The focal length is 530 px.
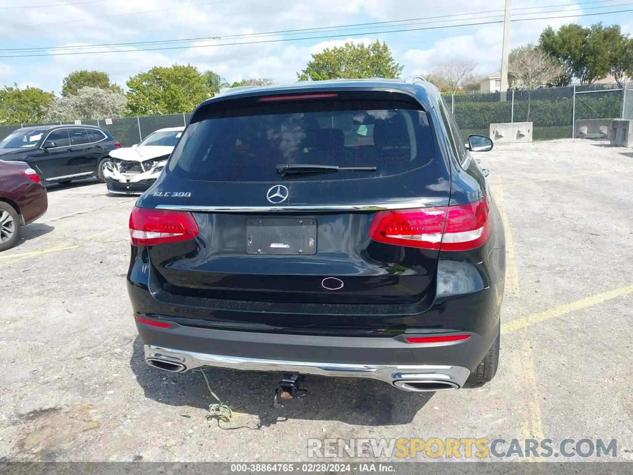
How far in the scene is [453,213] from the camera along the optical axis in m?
2.43

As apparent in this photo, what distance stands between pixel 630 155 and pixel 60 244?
14821 millimetres

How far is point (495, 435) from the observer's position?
2.85m

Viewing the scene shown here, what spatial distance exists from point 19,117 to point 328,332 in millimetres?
56968

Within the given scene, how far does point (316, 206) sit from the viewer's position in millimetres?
2451

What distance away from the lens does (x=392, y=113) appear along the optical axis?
2699 mm

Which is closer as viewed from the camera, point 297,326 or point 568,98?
point 297,326

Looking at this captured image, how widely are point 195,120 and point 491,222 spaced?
1.72m

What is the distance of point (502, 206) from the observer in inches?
342

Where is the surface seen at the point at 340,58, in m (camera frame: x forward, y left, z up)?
(46.38, -2.05, 15.57)

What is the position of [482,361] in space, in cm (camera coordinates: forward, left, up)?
(289, -90, -67)

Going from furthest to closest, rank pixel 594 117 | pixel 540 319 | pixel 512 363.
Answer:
pixel 594 117, pixel 540 319, pixel 512 363

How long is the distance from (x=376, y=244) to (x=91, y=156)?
1376cm

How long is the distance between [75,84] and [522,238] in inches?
3316

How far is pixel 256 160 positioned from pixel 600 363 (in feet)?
8.56

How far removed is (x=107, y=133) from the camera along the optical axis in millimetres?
15336

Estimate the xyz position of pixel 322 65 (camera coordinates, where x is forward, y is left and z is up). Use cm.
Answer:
(4688, -51, 1516)

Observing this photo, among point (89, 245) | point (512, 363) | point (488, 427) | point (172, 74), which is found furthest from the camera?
point (172, 74)

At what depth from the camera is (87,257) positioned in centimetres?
664

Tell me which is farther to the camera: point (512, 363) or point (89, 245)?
point (89, 245)

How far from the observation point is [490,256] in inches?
105

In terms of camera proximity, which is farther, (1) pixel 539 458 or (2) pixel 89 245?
(2) pixel 89 245

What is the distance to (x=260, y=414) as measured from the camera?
10.3 ft
